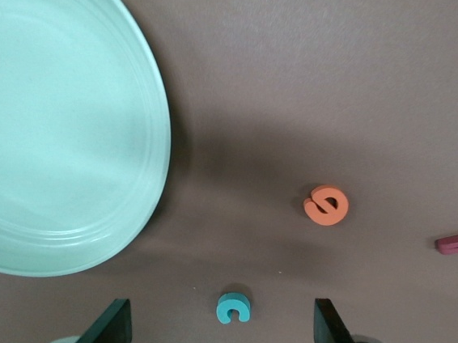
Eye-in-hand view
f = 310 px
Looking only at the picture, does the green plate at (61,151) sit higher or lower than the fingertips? Higher.
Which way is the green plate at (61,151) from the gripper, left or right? Left.
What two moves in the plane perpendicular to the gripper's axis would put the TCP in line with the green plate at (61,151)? Left by 4.2 in; up by 3.2 in.
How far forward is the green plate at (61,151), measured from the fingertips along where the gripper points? 1.7 in.
